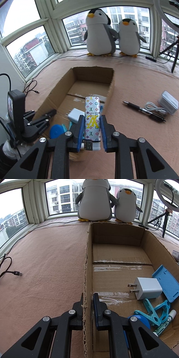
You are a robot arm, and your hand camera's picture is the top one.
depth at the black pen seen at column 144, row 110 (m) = 0.191
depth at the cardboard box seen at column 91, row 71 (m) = 0.294
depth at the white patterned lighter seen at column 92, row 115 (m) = 0.110
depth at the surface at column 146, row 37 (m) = 0.360
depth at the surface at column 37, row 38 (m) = 0.501
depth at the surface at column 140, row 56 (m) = 0.400
